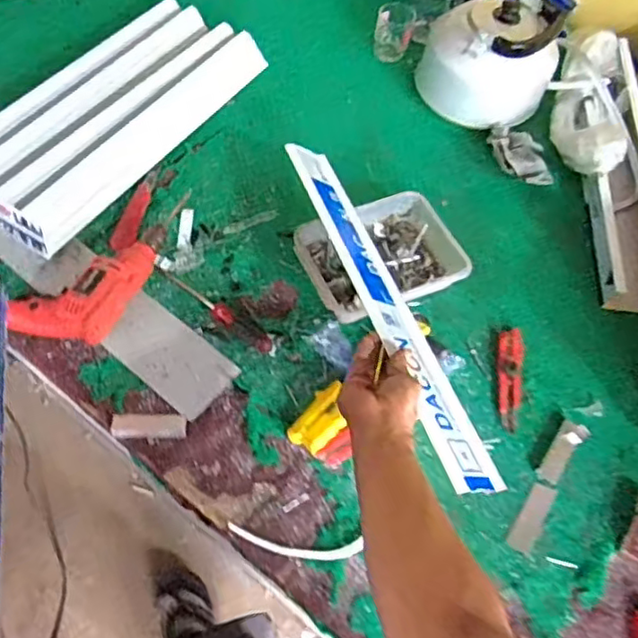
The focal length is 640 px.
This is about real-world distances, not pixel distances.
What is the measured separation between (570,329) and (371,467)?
0.523 m

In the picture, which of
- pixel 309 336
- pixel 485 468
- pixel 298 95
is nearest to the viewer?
pixel 485 468

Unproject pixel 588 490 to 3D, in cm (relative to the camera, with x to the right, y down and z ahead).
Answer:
(33.6, 21.9, 85.3)

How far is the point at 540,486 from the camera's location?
0.848m

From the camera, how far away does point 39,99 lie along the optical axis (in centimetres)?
100.5

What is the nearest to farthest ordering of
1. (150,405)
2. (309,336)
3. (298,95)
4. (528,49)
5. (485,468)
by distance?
(485,468) < (150,405) < (309,336) < (528,49) < (298,95)

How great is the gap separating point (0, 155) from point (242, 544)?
26.13 inches

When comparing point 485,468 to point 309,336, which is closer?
point 485,468

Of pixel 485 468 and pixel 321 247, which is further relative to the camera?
pixel 321 247

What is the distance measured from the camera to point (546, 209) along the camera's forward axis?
3.540 ft

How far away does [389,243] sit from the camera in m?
0.994

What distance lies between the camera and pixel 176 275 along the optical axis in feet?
3.017

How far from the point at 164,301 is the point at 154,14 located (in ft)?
1.985

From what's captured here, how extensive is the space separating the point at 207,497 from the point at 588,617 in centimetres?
46.4

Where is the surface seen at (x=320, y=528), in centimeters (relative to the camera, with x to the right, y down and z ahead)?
(-0.2, 25.3, 77.5)

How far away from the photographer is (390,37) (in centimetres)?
122.4

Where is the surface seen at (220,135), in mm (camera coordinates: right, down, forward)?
(-174, -313, 1084)

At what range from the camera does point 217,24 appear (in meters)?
1.204

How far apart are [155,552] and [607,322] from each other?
0.977 m

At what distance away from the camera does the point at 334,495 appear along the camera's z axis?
79.5 centimetres

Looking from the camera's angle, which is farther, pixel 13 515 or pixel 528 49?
pixel 13 515

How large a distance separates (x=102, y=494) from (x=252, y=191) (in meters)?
0.754

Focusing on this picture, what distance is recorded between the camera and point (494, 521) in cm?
80.7
